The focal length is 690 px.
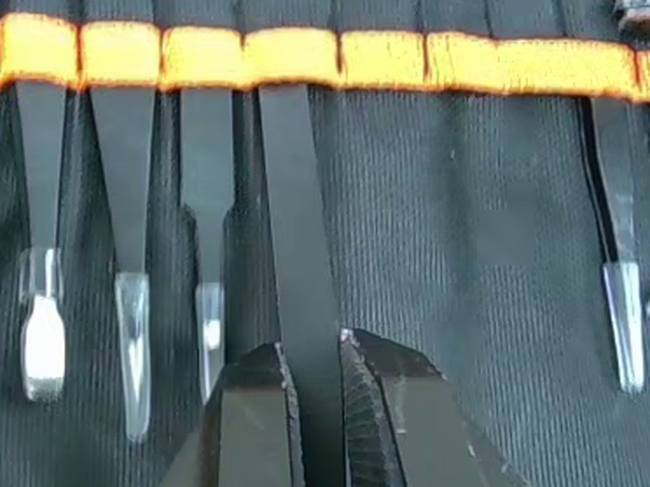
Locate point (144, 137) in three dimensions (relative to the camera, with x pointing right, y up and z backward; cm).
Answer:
(-3.1, 1.8, -11.7)

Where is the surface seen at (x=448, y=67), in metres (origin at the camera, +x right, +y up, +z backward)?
(0.023, 0.034, -0.137)

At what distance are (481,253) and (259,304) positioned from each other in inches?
1.71

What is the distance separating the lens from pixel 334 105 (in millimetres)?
129

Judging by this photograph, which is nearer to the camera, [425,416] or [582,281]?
[425,416]

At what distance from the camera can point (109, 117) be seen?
0.380ft

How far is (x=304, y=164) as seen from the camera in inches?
4.76

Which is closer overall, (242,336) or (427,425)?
(427,425)

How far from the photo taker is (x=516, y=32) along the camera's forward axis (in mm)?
144

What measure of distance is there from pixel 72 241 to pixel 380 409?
6.3 centimetres

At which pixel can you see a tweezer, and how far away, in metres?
(294,248), 0.110 metres

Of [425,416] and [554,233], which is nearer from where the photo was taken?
[425,416]

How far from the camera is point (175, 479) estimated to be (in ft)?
0.22

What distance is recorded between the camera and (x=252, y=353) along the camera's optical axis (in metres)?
0.09

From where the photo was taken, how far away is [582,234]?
14.0cm

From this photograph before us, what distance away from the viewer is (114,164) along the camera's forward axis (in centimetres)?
11.4

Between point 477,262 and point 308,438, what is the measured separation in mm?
54
